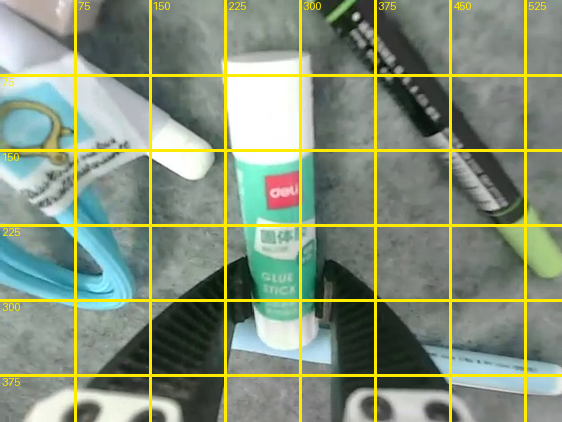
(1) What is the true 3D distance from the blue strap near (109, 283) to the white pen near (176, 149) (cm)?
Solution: roughly 5.0 cm
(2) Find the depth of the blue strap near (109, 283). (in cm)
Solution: 12.3 cm.
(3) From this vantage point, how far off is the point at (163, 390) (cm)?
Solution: 8.0 cm.
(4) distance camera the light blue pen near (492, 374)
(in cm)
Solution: The light blue pen near (492, 374) sits about 13.7 cm away.
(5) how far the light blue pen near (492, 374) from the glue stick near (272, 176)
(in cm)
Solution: approx 10.6 cm
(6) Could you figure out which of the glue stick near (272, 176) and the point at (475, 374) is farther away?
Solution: The point at (475, 374), by depth.
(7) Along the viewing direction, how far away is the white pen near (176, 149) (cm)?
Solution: It's roughly 10.4 cm from the lens.
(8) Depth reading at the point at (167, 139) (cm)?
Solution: Looks like 10.3 cm.
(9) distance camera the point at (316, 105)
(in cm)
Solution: It's 10.6 cm away.
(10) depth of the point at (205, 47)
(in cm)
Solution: That's 10.1 cm.
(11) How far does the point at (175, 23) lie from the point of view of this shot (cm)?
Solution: Looks like 9.9 cm.
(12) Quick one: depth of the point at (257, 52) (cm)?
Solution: 10.1 cm.
